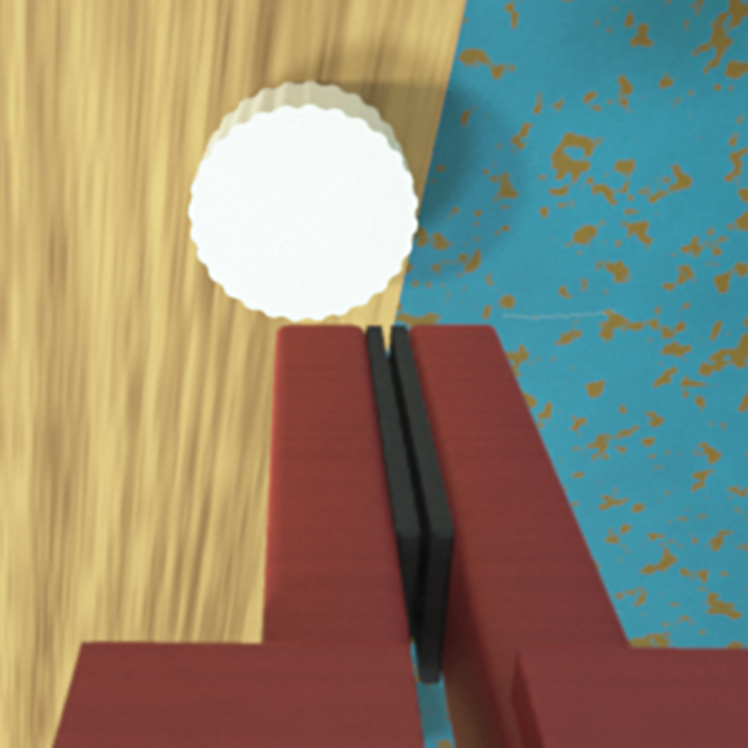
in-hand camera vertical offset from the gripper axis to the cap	up: 0.2 cm
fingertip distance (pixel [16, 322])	11.4 cm
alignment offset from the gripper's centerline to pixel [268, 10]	left: 1.6 cm and up: 3.2 cm
